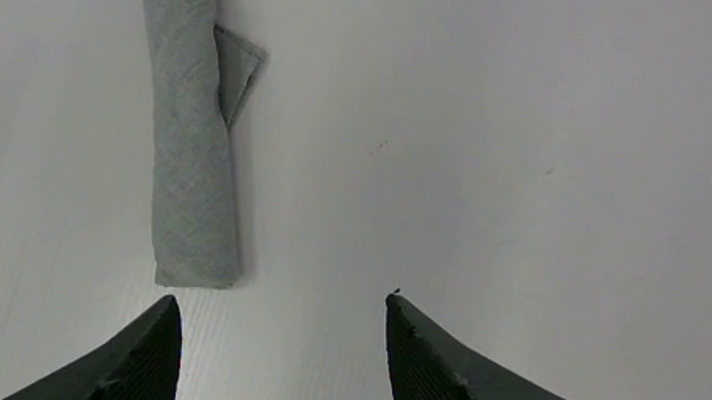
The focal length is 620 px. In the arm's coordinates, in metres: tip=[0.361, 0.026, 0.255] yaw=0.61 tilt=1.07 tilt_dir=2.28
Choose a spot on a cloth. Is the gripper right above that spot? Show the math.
Cloth: pixel (206, 65)
Spot straight below the gripper: (355, 325)
Gap right in the picture ~ -0.088 m
Gap up in the picture ~ 0.166 m
Picture right, in the arm's axes = (cos(yaw), sin(yaw)) = (cos(0.61), sin(0.61)) = (0.820, 0.573)
Picture up, in the arm's axes = (-sin(yaw), cos(yaw)) = (-0.573, 0.820)
Move = gap right * picture right + gap up * picture up = -0.088 * (0.820, 0.573) + 0.166 * (-0.573, 0.820) = (-0.167, 0.086) m
Target = tip + move = (0.361, 0.026) + (-0.167, 0.086) = (0.194, 0.112) m
Distance to move = sqrt((-0.167)**2 + 0.086**2) = 0.188 m
Lined up (within 0.02 m)? 0.188 >= 0.02, so no
